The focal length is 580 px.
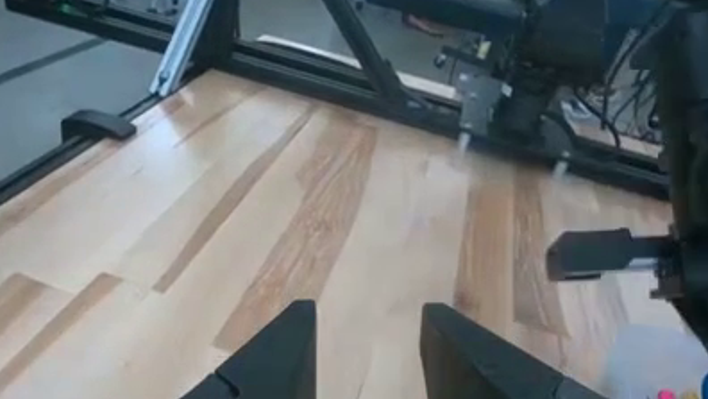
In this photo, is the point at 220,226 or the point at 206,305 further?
the point at 220,226

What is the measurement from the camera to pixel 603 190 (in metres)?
0.638

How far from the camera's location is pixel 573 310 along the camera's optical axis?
44.0 centimetres

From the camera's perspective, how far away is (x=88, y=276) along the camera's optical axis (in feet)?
1.149

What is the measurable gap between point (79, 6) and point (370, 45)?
0.386 meters

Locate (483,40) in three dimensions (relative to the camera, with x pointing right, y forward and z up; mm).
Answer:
(235, 1094, 290)

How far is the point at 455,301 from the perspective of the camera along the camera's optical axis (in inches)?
16.36

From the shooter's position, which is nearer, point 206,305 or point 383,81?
point 206,305

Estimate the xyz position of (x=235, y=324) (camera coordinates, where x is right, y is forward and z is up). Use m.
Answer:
(-0.073, 0.346, -0.076)

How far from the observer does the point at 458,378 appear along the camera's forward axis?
0.085 metres

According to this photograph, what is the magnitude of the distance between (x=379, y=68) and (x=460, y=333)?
0.594 m

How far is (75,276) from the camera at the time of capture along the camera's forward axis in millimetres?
348

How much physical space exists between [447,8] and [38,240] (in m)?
0.895

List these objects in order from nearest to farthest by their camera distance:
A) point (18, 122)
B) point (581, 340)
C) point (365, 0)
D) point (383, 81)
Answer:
point (581, 340) < point (383, 81) < point (365, 0) < point (18, 122)

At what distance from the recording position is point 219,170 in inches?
19.49

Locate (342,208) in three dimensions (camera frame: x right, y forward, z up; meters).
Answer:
(-0.011, 0.488, -0.008)

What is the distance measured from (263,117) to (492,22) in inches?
24.17

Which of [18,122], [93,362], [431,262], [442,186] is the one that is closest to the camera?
[93,362]

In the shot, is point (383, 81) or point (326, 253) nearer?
point (326, 253)

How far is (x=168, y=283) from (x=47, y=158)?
0.178 m

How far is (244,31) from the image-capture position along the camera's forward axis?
30.10 inches

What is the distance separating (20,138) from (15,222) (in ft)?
6.493

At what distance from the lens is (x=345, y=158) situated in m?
0.568
